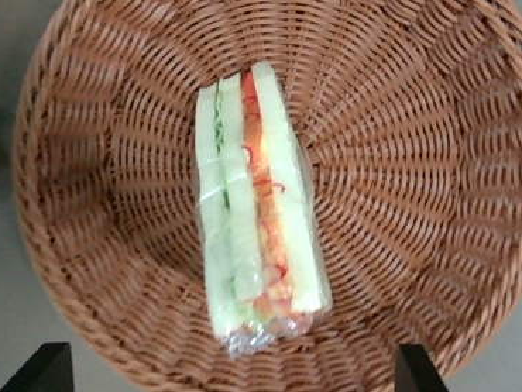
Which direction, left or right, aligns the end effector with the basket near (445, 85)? Right
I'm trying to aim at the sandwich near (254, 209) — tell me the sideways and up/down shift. Right by 0.2 centimeters, up by 2.2 centimeters
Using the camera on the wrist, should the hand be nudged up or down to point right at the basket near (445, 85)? Up
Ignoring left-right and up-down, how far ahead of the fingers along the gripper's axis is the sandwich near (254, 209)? 9.4 centimeters
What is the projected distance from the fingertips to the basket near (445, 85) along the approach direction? 17.8 centimeters
